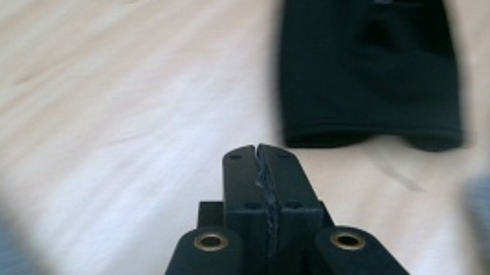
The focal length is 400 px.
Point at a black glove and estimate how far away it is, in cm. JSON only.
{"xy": [367, 57], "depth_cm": 20.4}
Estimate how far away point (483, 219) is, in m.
0.18
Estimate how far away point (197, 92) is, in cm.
20.8
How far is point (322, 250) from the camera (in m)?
0.07
